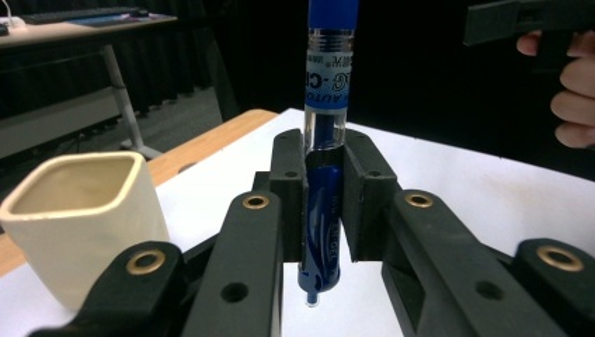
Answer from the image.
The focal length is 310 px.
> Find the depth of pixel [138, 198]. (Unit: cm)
About 23.2 centimeters.
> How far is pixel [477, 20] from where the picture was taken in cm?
It's roughly 20.2 centimeters from the lens.
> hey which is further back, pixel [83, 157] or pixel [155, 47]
Pixel [155, 47] is deeper.
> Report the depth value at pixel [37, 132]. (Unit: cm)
I'd estimate 135.2 centimeters.
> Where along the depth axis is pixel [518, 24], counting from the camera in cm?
That's 20.6 centimeters.
